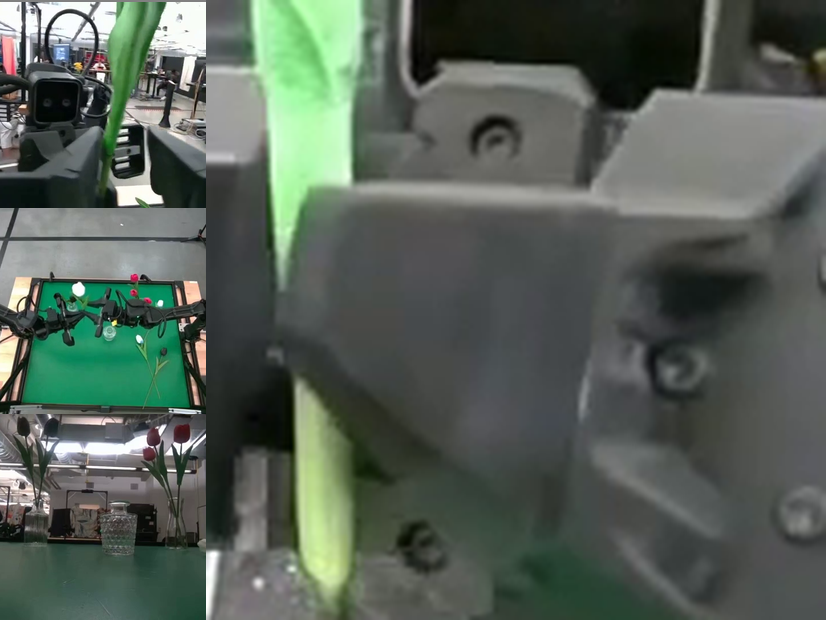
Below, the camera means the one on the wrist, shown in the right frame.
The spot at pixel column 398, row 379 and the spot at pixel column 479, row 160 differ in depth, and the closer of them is the spot at pixel column 398, row 379.
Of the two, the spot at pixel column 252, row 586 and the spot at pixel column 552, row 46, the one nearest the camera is the spot at pixel column 252, row 586.
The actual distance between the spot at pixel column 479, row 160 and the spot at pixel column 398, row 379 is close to 4.8 centimeters.
